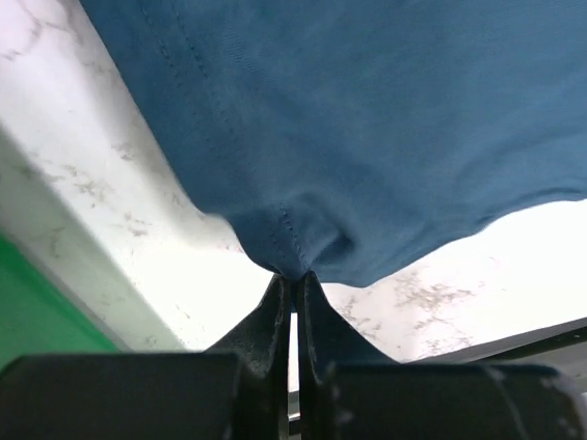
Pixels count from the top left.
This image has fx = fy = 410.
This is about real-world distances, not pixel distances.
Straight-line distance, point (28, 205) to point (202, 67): seven centimetres.
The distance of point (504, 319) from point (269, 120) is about twenty centimetres.
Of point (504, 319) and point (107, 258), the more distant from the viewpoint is point (504, 319).
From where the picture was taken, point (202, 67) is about eleven centimetres away.
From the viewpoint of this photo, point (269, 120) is thirteen centimetres away.
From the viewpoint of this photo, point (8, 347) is twelve centimetres away.
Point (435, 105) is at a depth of thirteen centimetres.
